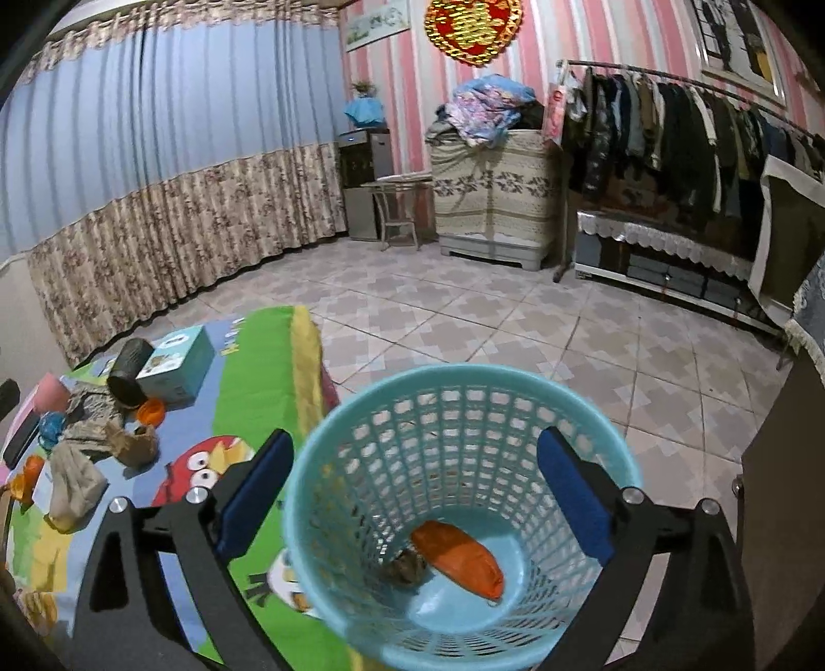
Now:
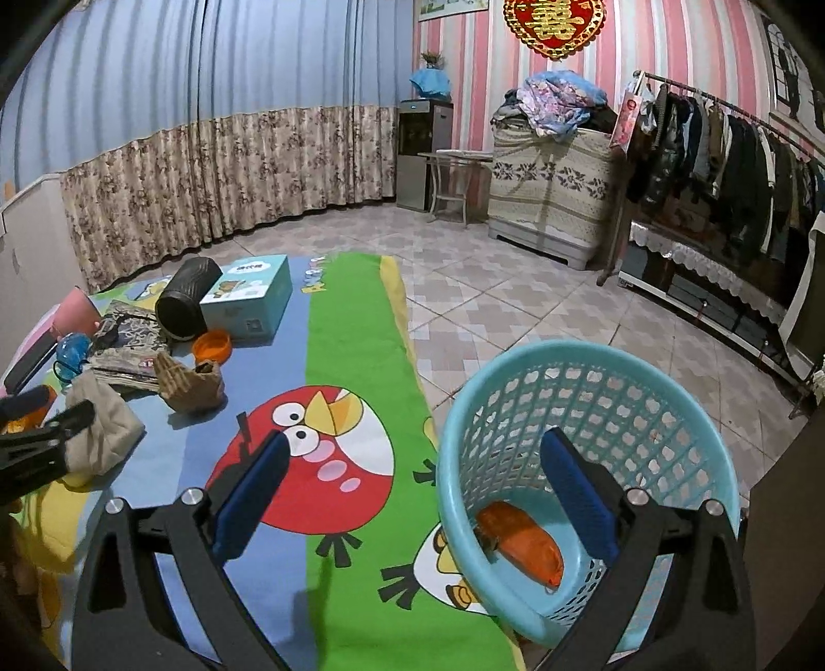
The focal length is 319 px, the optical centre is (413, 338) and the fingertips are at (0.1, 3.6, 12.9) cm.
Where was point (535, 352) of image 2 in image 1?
[398, 383]
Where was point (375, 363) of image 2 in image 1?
[265, 411]
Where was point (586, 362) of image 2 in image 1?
[460, 383]
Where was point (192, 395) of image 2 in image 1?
[133, 453]
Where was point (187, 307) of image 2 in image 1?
[128, 382]
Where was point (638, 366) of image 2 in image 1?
[518, 378]
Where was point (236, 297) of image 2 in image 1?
[160, 370]
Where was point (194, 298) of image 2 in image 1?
[132, 374]
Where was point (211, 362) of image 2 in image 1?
[146, 425]
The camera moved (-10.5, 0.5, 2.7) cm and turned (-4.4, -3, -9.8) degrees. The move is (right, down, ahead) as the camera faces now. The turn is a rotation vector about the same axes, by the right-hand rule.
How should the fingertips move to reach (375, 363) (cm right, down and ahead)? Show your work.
Same point in image 1: (265, 411)
Lens distortion: too large to triangulate
Depth by eye ≈ 26.1 cm
Right of the camera = (x - centre x) * depth / focal length = (375 - 413) * 26.1 / 319 = -3.1 cm
Down from the camera = (y - centre y) * depth / focal length = (363 - 338) * 26.1 / 319 = 2.0 cm
From the fingertips = (right, down, depth) - fingertips = (-3.1, 2.0, 26.1) - (0.1, 3.6, 12.9) = (-3.2, -1.6, 13.2) cm
Is that point where the fingertips would close? no
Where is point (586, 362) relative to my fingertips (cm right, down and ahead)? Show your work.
Same point in image 1: (460, 383)
Lens distortion: too large to triangulate
Depth by eye ≈ 25.9 cm
Right of the camera ≈ 15.7 cm
Down from the camera ≈ 2.2 cm
From the fingertips = (right, down, depth) - fingertips = (15.7, 2.2, 25.9) - (0.1, 3.6, 12.9) = (15.6, -1.4, 13.0) cm
Is that point where the fingertips would close? no
